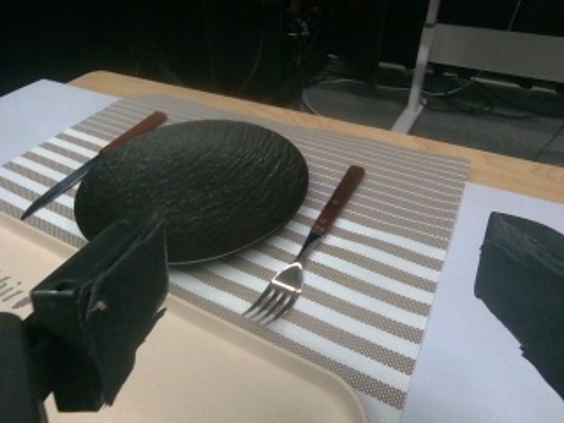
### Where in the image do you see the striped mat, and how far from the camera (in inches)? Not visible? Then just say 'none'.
column 404, row 265, 11.7 inches

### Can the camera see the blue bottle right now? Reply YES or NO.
NO

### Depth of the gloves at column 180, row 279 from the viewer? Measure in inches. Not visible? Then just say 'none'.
none

